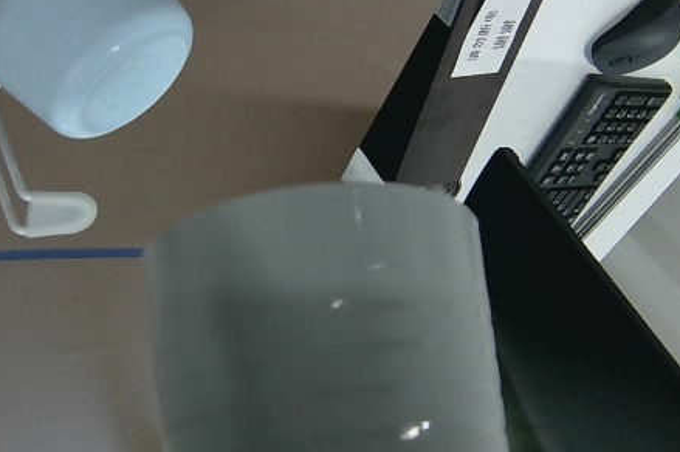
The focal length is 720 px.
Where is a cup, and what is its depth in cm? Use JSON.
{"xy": [327, 361], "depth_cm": 10.7}
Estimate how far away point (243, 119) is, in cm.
48.1
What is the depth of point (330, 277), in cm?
11.0
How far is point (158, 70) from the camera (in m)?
0.239
